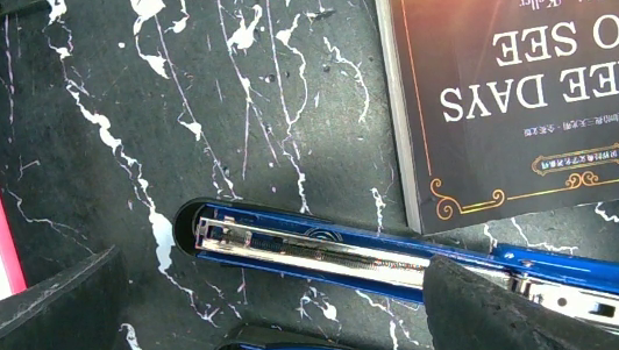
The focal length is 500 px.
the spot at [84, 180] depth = 231 mm
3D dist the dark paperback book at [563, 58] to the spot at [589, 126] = 30 mm
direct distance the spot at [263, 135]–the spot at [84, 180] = 88 mm
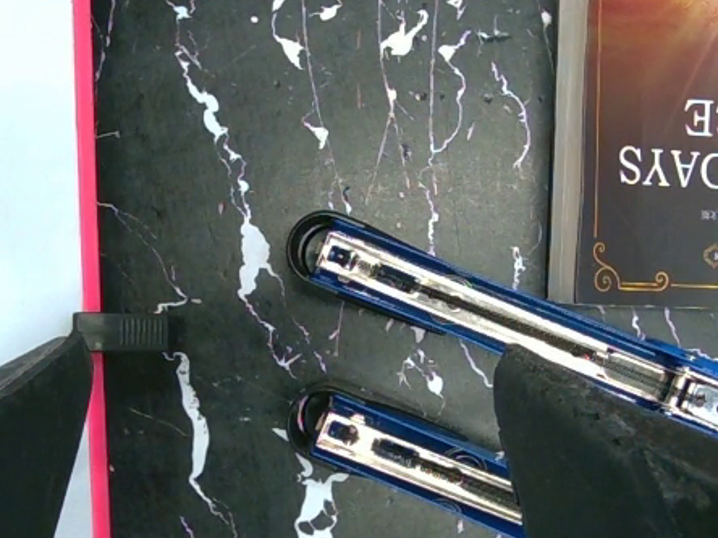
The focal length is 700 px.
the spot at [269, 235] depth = 266 mm
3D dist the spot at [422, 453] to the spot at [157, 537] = 109 mm
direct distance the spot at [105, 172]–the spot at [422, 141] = 122 mm
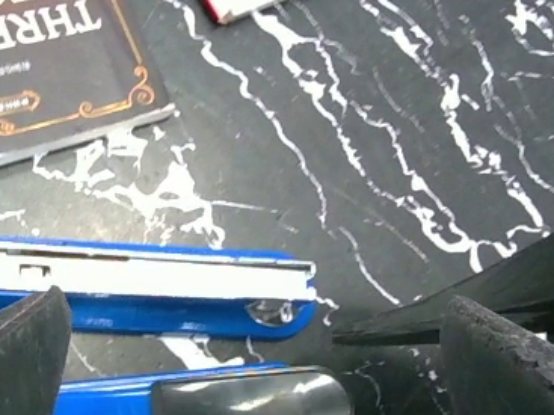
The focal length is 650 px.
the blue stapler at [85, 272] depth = 229 mm
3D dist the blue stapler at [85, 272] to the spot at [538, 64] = 290 mm
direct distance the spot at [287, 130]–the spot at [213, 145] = 38 mm
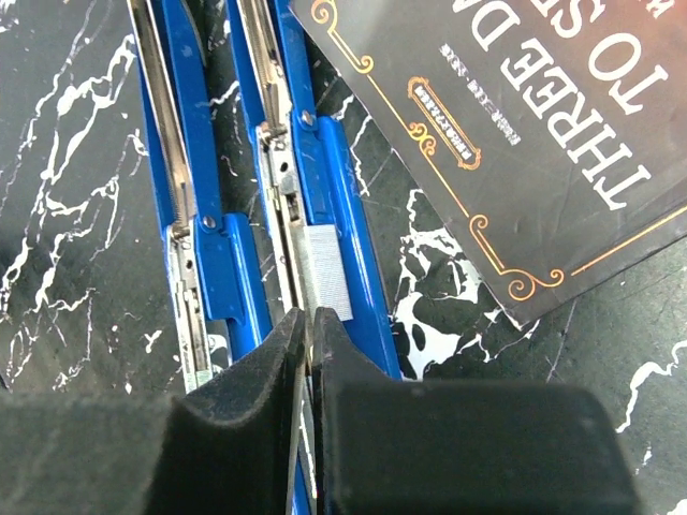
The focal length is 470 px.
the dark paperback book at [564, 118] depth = 145 mm
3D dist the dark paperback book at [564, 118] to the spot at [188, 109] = 150 mm
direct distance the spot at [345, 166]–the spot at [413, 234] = 38 mm
